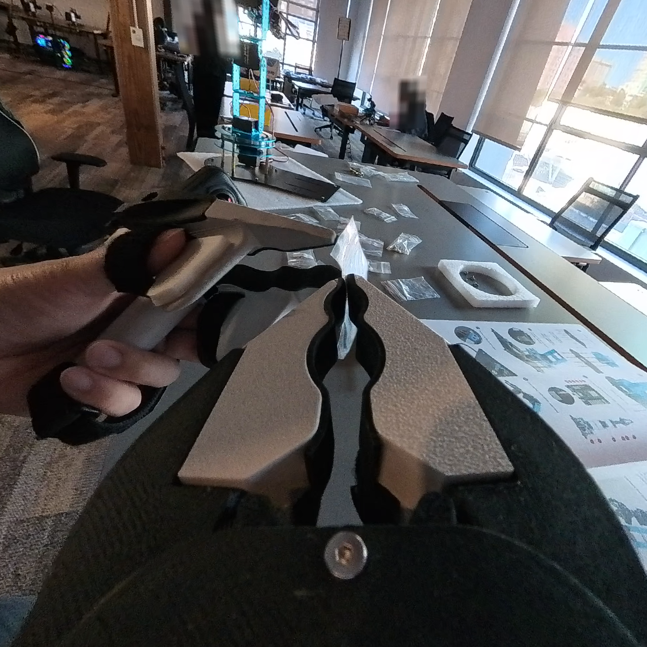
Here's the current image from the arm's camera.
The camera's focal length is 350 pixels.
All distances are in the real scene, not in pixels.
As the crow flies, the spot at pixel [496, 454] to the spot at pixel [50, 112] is 617 cm.
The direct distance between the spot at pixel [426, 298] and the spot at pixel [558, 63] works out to 509 cm.
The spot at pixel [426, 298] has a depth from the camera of 48 cm.
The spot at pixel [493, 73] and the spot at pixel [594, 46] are 136 cm apart.
